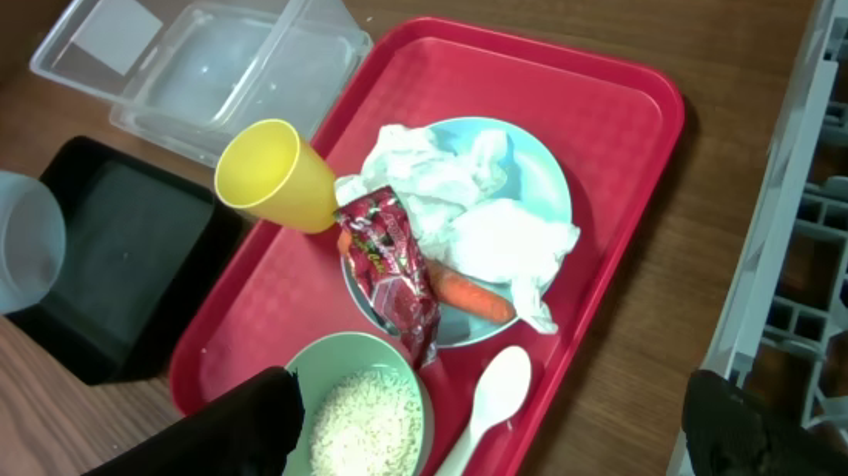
The distance from the camera to the plate at (535, 187) is 38cm.
The depth of the red tray at (447, 70) is 47cm.
